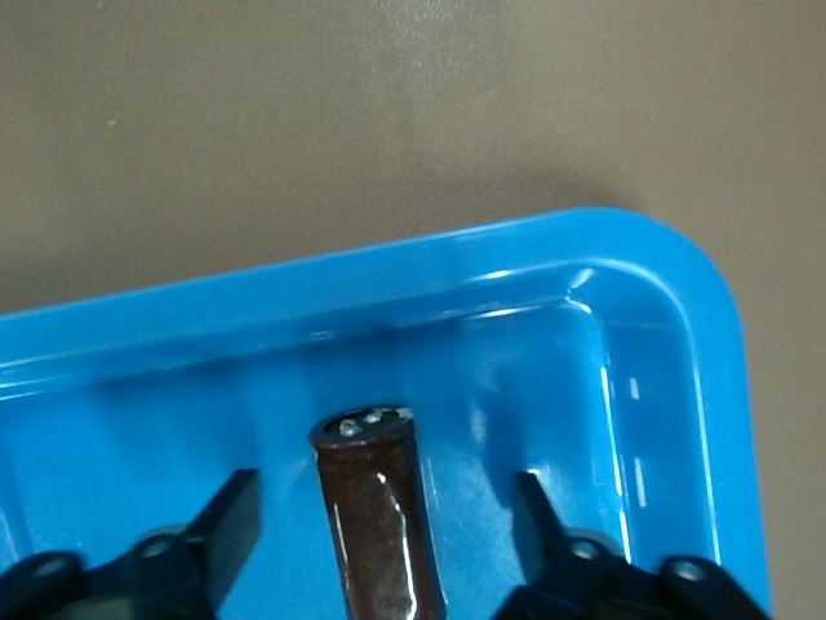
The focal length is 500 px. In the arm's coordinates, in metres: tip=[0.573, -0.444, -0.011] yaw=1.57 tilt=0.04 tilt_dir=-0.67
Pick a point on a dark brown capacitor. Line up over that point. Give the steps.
Dark brown capacitor: pixel (377, 517)
Where the gripper would land: (385, 504)
Offset right in the picture ≈ 0.001 m
Offset up in the picture ≈ 0.014 m (measured parallel to the ground, though from here the point appears below the landing spot)
Picture right, in the arm's axes = (cos(yaw), sin(yaw)) = (cos(1.57), sin(1.57)) = (0.001, 1.000)
Picture up, in the arm's axes = (-sin(yaw), cos(yaw)) = (-1.000, 0.001)
Move = offset right × picture right + offset up × picture up = 0.001 × (0.001, 1.000) + 0.014 × (-1.000, 0.001) = (-0.014, 0.001) m
Goal = tip + move = (0.573, -0.444) + (-0.014, 0.001) = (0.559, -0.443) m
Distance to move = √((-0.014)² + 0.001²) = 0.014 m
Lined up to begin with (within 0.02 m)? 0.014 < 0.02, so yes
